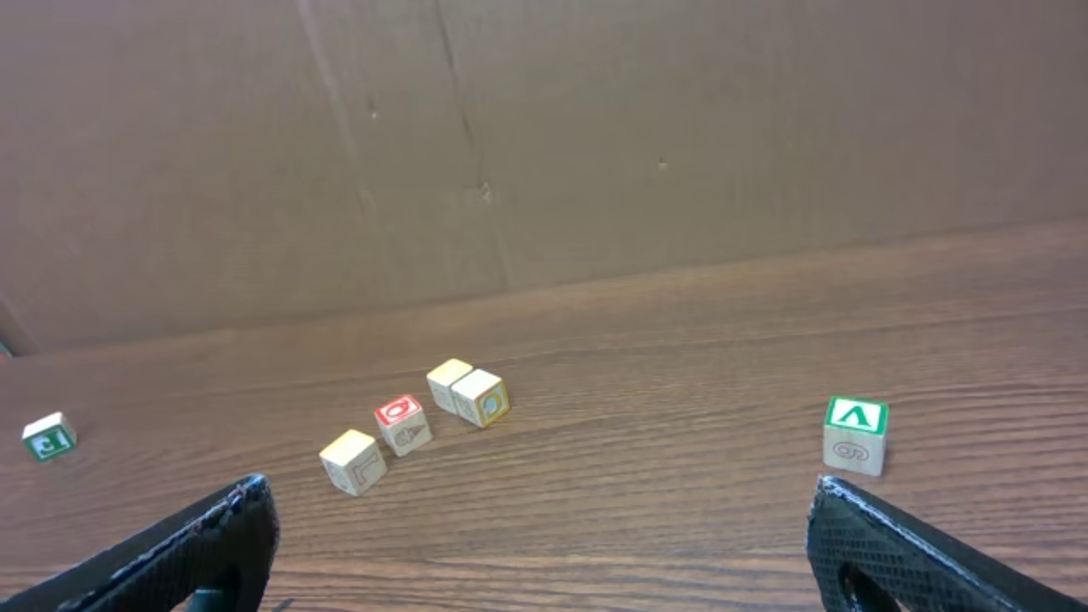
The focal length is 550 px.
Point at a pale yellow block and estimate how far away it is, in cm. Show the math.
Position in the image: (444, 376)
Endpoints: (439, 404), (454, 359)
Size in pixels = √((454 − 439)² + (404 − 359)²) = 47 px
True size ≈ 3.9 cm
Depth = focal length × true size / size in pixels = 550 × 3.9 / 47 = 45.6 cm
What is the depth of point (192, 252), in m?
0.717
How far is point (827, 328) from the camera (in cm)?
45.2
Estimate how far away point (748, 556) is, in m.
0.283
